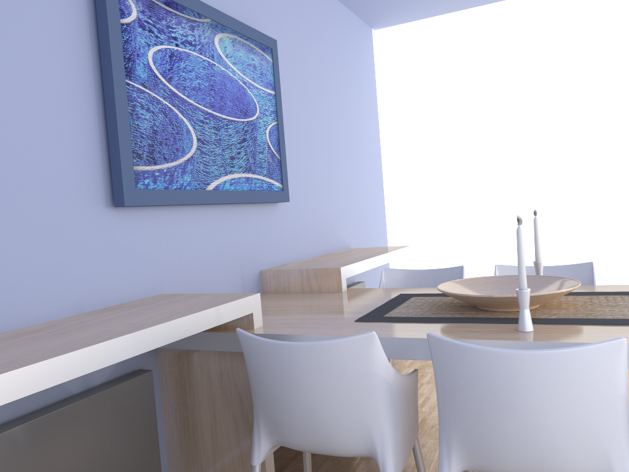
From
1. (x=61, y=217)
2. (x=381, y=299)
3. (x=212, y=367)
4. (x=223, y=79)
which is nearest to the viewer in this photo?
(x=61, y=217)

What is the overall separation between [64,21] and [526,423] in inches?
73.1

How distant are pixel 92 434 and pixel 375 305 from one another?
1144 millimetres

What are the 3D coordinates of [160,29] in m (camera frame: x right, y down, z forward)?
(-0.61, -0.82, 2.17)

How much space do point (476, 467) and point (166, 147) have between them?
1.58 m

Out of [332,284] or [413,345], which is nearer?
[413,345]

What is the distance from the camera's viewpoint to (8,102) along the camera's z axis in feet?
5.38

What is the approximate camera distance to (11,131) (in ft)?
5.38

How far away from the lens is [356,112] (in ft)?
14.2

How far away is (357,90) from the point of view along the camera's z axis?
14.3ft

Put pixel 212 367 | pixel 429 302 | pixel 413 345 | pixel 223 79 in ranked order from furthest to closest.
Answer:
pixel 223 79 → pixel 429 302 → pixel 212 367 → pixel 413 345

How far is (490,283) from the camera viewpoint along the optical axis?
2.20m

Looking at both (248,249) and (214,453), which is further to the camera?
(248,249)

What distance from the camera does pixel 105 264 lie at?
194cm

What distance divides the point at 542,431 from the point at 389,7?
12.5 ft

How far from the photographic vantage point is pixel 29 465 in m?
1.55

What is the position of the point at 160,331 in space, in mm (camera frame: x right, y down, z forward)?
(-429, 265, 1513)

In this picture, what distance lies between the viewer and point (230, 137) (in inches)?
101

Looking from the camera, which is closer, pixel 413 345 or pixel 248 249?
pixel 413 345

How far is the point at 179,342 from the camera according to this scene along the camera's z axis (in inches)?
79.7

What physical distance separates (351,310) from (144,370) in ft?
2.69

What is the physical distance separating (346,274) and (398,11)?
8.73ft

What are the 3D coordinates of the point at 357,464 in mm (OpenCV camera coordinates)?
(188, 1005, 2400)
